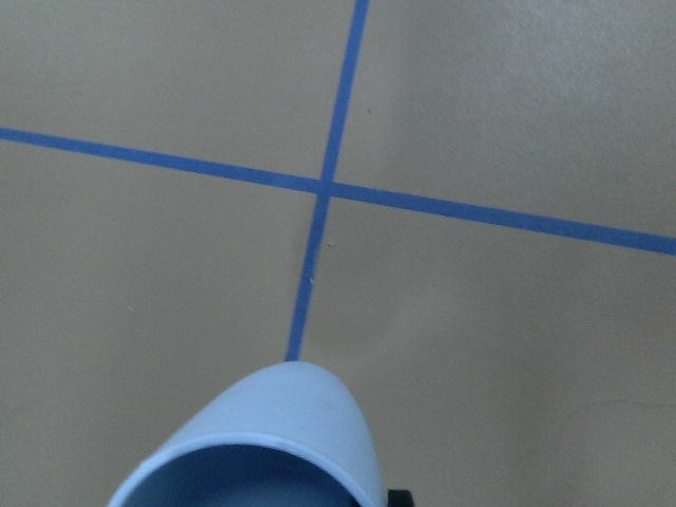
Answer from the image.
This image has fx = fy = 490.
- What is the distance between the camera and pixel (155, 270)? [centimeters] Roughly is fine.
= 37
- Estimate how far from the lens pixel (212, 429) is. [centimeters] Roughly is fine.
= 13
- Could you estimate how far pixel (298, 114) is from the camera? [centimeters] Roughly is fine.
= 35
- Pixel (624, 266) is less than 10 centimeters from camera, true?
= no
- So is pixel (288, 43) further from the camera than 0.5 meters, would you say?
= no
